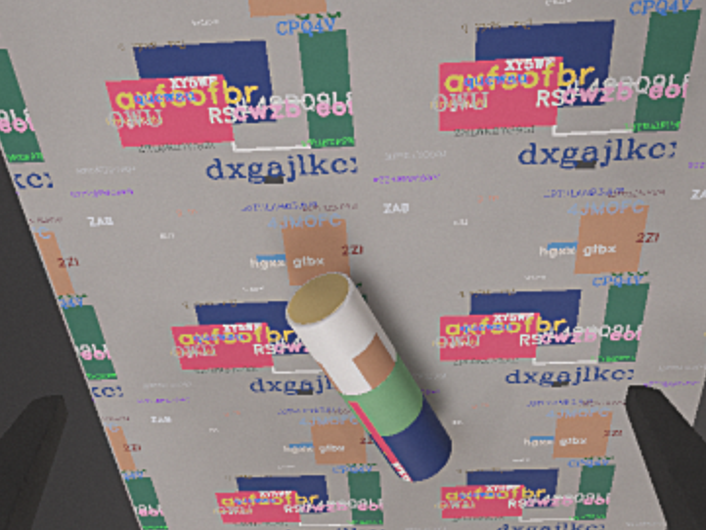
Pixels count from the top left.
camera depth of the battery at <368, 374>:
15.9 cm
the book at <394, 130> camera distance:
14.1 cm
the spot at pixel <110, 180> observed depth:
14.8 cm
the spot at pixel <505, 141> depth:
14.2 cm
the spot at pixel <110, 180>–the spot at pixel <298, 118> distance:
3.7 cm
